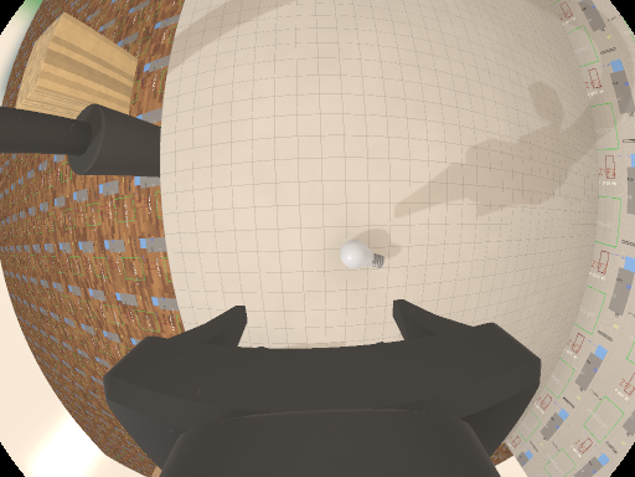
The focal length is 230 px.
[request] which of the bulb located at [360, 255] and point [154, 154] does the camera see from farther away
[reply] point [154, 154]
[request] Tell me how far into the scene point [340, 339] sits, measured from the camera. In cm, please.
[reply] 23 cm
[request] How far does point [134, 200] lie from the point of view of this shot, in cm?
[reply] 95 cm
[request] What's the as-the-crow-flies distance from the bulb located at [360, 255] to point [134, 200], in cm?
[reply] 126 cm
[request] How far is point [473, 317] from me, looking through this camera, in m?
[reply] 0.23 m
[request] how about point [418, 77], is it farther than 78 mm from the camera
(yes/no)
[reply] yes
